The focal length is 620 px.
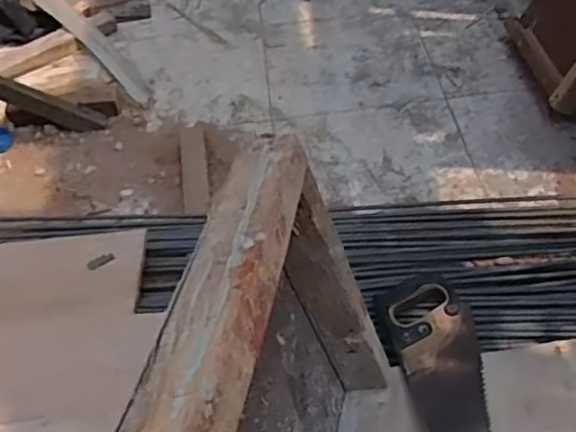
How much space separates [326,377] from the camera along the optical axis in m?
0.693

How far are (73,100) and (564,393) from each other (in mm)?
1167

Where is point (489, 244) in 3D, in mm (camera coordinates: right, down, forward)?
(361, 51, 1074)

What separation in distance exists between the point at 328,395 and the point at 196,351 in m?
0.331

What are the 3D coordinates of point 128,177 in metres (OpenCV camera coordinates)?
(-0.313, -0.076, 1.338)

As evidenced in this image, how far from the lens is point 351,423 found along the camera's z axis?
690 mm

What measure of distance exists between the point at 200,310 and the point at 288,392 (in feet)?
0.670

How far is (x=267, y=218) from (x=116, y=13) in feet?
4.671

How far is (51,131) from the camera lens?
1455 mm

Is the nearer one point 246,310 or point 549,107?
point 246,310

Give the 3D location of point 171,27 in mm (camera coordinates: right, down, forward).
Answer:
(-293, -490, 1725)

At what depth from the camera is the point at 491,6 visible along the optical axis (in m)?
1.645

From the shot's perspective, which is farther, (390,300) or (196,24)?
(196,24)

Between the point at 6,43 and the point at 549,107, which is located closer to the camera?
the point at 549,107

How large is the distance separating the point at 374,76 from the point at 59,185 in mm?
725

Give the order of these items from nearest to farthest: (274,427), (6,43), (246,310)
(246,310)
(274,427)
(6,43)

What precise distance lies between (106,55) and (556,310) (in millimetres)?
1237

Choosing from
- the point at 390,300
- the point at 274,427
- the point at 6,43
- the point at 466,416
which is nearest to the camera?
the point at 274,427

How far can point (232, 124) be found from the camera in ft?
4.659

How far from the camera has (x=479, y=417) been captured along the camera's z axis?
2.424ft

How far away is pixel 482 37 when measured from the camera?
5.123 feet

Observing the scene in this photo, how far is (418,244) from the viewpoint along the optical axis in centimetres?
108.2

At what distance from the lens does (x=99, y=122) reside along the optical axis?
4.768 ft
